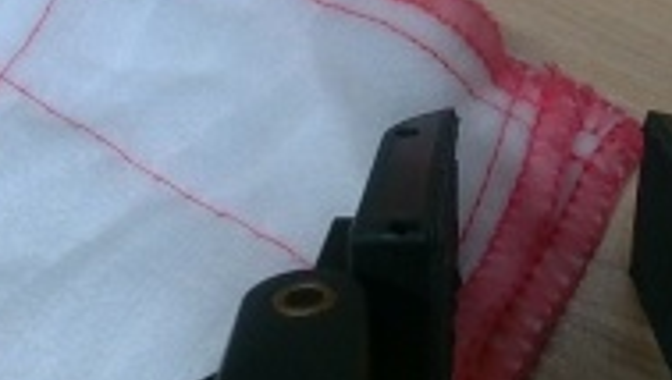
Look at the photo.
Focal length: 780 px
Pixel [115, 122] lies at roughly 11.4 centimeters from the camera.
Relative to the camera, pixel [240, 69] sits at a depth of 11.3 centimeters.
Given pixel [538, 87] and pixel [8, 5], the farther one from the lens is pixel [8, 5].
